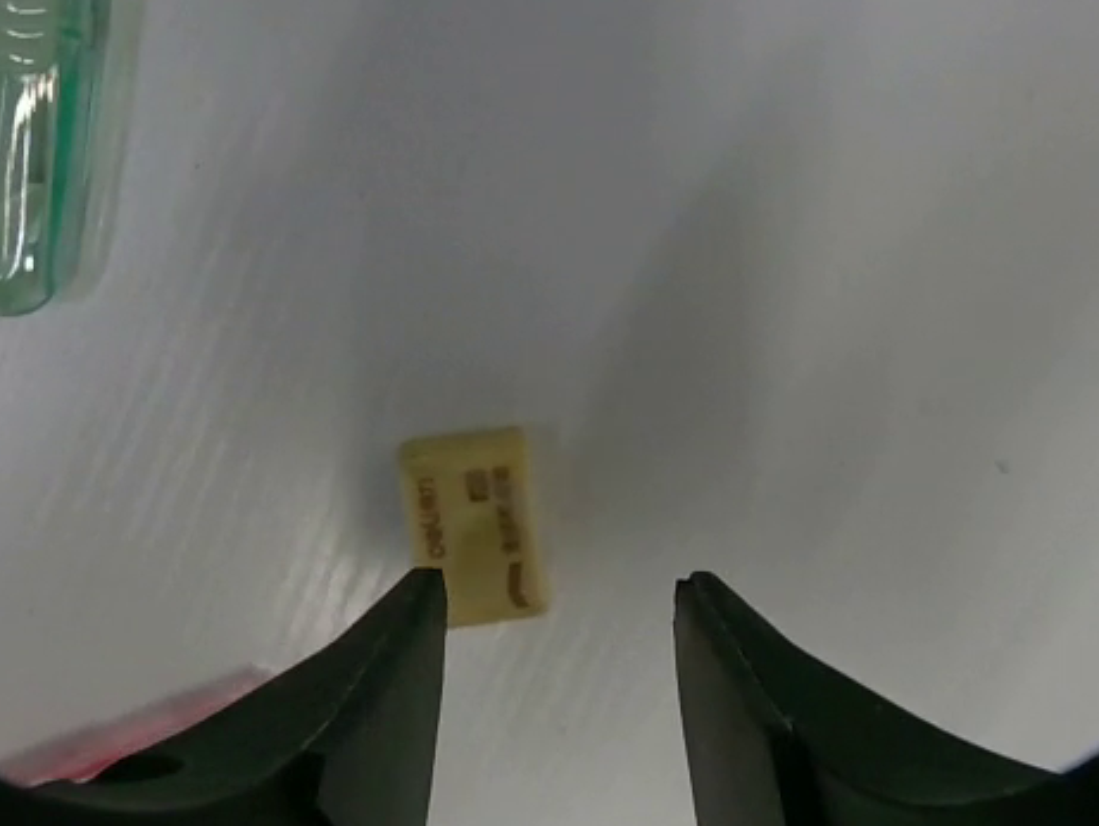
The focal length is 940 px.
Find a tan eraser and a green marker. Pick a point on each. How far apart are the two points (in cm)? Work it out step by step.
Tan eraser: at (474, 529), depth ~ 16.2 cm
Green marker: at (8, 96), depth ~ 13.5 cm
Gap in the image plane ~ 9.2 cm
Depth gap = 16.2 - 13.5 = 2.7 cm
Straight-line distance = sqrt(gap in the image plane**2 + depth gap**2) = sqrt(9.2**2 + 2.7**2) = 9.6 cm
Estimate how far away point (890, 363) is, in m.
0.17
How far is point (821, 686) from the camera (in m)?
0.10
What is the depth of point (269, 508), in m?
0.17
